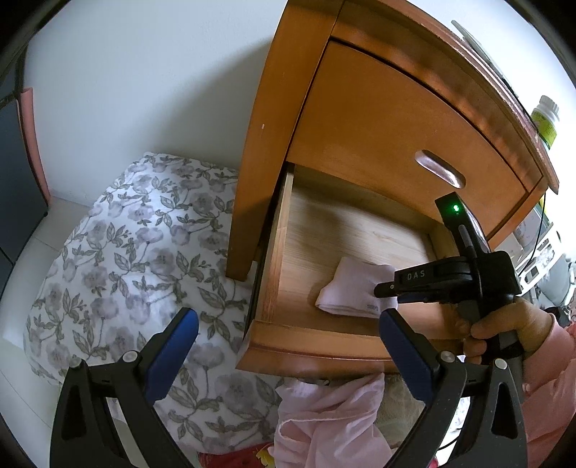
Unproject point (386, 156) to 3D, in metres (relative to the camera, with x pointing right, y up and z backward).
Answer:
(0.113, 0.104, -0.219)

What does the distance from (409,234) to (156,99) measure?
2.587 ft

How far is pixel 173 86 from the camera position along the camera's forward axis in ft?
1.482

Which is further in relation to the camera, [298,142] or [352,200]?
[352,200]

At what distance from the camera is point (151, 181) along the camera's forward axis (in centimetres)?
52.4

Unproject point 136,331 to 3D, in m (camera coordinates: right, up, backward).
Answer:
(-0.269, -0.150, -0.306)

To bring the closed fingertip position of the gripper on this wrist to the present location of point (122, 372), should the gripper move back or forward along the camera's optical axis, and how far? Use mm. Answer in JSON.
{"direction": "back", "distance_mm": 78}

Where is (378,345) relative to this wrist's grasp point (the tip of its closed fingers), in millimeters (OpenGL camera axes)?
(66, -37, -9)

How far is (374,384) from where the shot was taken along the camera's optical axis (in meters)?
0.181

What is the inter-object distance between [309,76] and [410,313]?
33.6 centimetres

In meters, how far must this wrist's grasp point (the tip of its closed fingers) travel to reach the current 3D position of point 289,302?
0.120

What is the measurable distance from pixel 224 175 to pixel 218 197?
0.100m

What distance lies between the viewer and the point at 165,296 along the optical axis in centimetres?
36.5

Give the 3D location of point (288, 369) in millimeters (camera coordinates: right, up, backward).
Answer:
(1, -111, -179)

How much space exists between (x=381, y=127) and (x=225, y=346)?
395 millimetres

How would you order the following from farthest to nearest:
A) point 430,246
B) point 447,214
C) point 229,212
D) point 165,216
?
point 229,212
point 165,216
point 430,246
point 447,214

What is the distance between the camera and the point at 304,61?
146 mm

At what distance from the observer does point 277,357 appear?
137mm

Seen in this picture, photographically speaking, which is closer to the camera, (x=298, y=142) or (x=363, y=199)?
(x=298, y=142)

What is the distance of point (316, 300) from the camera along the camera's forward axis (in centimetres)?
24.9

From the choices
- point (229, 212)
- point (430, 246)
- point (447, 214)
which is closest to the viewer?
point (447, 214)

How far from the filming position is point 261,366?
174mm

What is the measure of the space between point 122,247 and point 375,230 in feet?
1.718

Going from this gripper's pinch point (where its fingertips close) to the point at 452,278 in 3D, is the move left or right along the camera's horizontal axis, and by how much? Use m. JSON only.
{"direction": "right", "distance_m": 0.132}

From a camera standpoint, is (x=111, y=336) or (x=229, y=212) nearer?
(x=111, y=336)

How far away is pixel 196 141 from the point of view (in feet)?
1.945

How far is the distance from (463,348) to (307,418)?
0.574 feet
